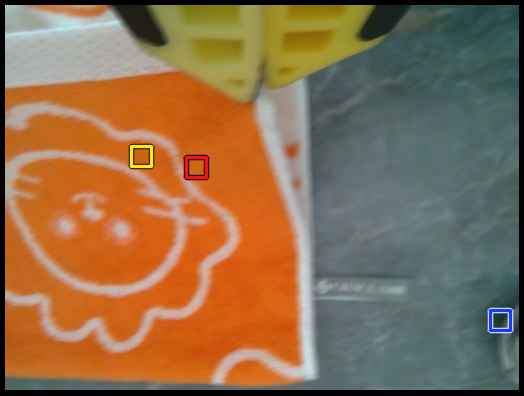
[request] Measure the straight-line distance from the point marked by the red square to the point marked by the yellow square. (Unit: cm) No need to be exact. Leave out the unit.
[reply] 3
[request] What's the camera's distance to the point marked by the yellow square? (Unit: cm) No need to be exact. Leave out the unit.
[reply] 17
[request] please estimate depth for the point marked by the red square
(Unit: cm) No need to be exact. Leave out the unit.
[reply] 16
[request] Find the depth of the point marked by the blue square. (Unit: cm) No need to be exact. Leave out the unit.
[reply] 17
